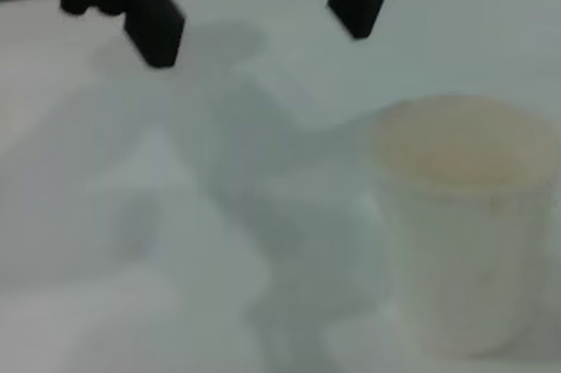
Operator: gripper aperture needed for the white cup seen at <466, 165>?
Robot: Maybe 0.06 m.
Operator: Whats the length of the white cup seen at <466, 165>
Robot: 0.10 m or so.
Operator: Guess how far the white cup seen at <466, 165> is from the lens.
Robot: Its depth is about 0.42 m.
